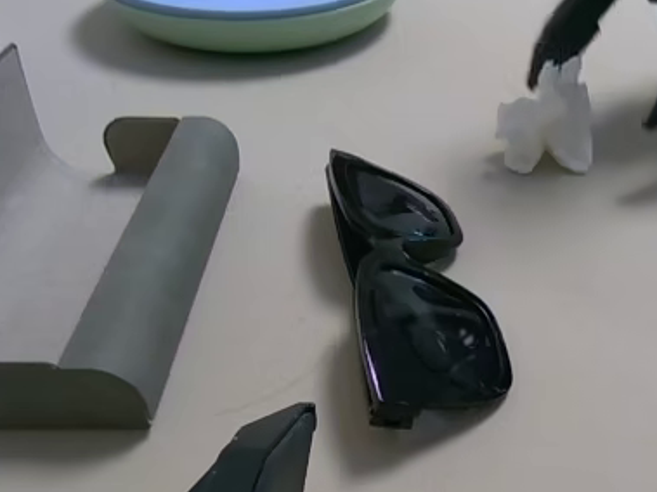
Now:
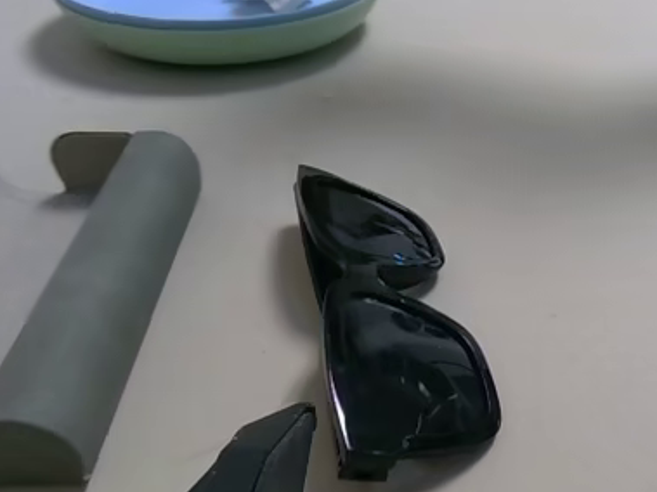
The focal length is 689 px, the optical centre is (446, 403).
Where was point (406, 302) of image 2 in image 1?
[428, 274]
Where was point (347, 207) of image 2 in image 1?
[374, 188]
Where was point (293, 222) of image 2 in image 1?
[325, 201]
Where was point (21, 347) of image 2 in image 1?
[94, 307]
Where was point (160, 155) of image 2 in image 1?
[204, 138]
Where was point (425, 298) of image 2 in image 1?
[446, 272]
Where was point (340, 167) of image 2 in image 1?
[366, 151]
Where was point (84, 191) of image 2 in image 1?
[135, 172]
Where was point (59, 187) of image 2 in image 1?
[110, 168]
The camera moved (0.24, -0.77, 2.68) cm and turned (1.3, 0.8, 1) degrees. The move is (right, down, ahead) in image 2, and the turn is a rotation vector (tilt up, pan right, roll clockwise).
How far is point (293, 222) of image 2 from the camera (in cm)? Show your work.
Same point in image 1: (325, 201)
Lens distortion: small
With the camera's turn undone = (325, 201) rotated by (-1.3, -0.8, -1) degrees = (312, 220)
Disparity in x = 312 - 293 = 19 px
Pixels from centre = 312 - 446 = -134 px
Depth = (focal length * move right - pixels from centre * move ahead) / disparity = (689 * 0.24 - (-134) * 2.68) / 19 = (165.36 - (-359.12)) / 19 = 524.48 / 19 = 27.6 cm
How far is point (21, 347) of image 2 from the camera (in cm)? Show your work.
Same point in image 1: (94, 307)
Lens distortion: small
With the camera's turn undone = (94, 307) rotated by (-1.3, -0.8, -1) degrees = (81, 329)
Disparity in x = 81 - 21 = 60 px
Pixels from centre = 81 - 446 = -365 px
Depth = (focal length * move right - pixels from centre * move ahead) / disparity = (689 * 0.24 - (-365) * 2.68) / 60 = (165.36 - (-978.2)) / 60 = 1143.56 / 60 = 19.1 cm
